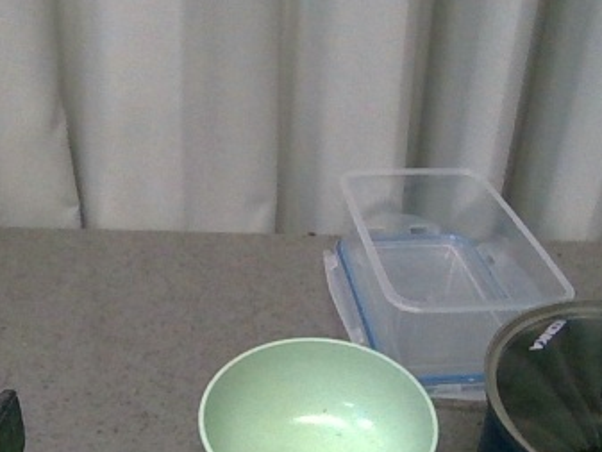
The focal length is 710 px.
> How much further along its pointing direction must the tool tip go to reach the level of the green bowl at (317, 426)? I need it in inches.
I'd say 10.3 inches.
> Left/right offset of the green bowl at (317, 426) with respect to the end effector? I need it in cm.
About 3.8 centimeters to the right.
